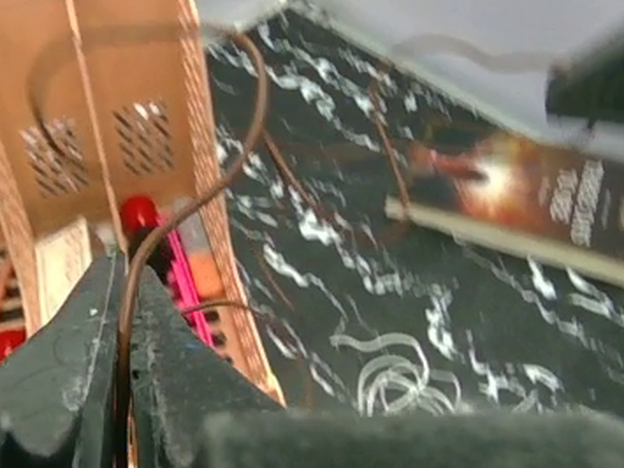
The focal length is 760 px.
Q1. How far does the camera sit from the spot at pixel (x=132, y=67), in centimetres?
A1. 59.4 cm from the camera.

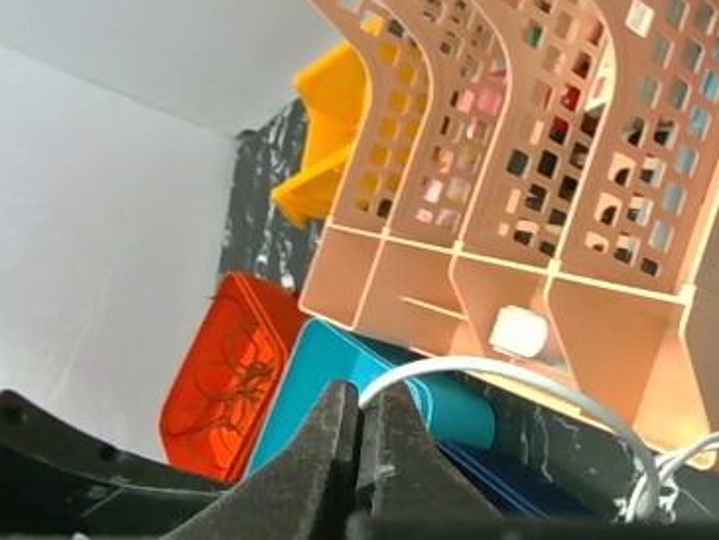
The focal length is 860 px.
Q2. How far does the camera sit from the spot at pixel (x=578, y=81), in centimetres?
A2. 49.0 cm from the camera.

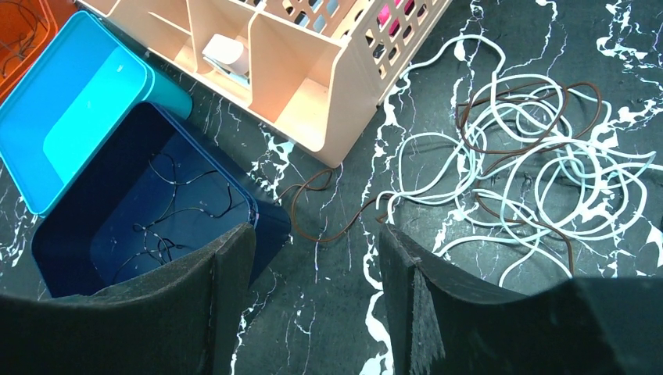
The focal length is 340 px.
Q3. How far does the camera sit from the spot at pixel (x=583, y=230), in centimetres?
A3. 21.9 cm from the camera.

